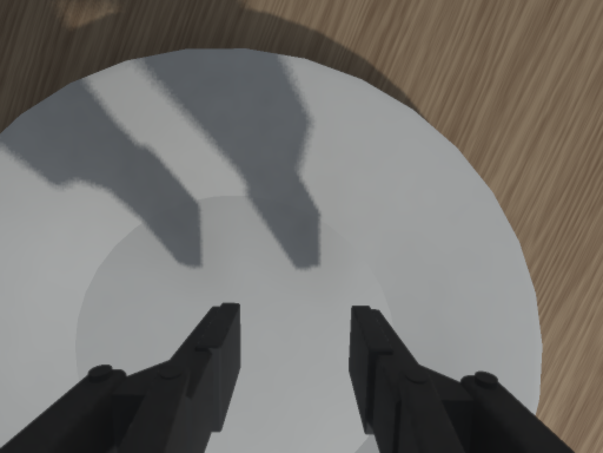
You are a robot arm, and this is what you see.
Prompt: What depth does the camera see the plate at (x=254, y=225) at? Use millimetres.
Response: 148

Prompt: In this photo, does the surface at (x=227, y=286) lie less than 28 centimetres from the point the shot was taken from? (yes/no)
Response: yes

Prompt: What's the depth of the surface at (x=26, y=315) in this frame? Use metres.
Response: 0.145

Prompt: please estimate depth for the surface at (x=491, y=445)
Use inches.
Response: 2.6

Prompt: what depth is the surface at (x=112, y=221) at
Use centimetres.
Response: 14.5

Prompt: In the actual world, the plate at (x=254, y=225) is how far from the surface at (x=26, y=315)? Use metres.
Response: 0.102

